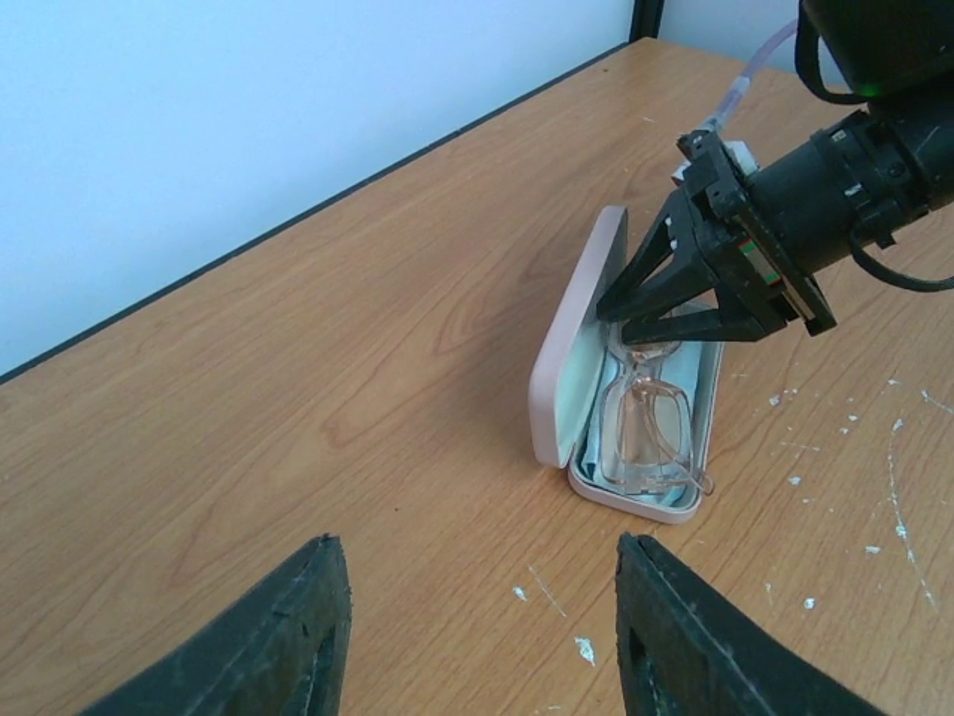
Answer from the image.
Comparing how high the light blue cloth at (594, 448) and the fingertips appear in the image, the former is higher.
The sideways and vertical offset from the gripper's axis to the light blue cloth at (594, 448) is 6.2 centimeters to the right and 10.4 centimeters down.
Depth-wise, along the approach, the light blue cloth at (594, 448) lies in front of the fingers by 19.6 centimeters.
